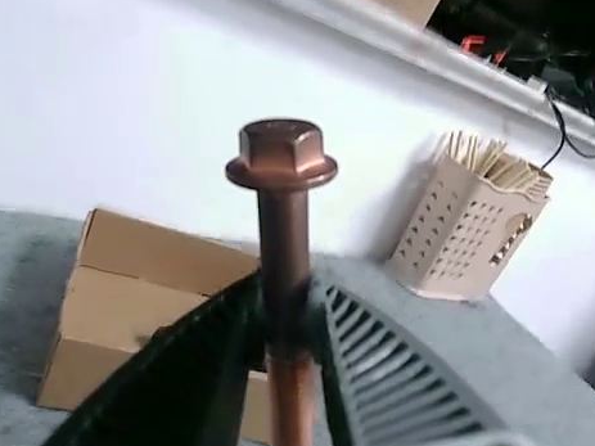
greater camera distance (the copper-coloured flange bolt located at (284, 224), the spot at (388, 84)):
spot at (388, 84)
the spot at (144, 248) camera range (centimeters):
45.7
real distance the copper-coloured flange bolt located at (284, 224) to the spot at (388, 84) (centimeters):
48.4
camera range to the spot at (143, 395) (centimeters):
9.6
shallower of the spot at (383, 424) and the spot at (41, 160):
spot at (383, 424)
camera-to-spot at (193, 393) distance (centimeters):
9.6
